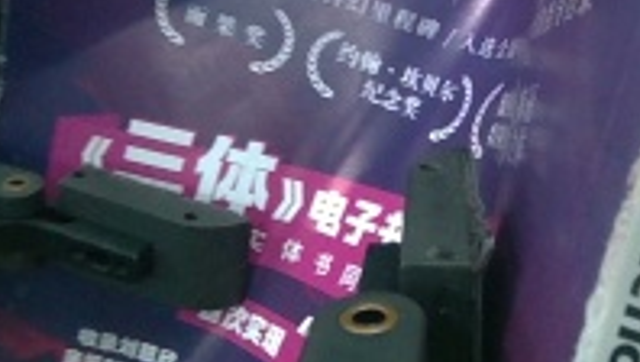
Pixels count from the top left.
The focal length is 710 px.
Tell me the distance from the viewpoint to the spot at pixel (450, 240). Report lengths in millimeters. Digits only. 80
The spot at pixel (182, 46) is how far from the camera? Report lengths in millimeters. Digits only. 154
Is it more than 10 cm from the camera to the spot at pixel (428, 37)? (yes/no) Yes
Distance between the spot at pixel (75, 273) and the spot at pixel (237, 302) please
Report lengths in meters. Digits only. 0.04
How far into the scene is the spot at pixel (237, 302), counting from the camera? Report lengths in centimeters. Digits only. 16
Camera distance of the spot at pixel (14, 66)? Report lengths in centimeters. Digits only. 16
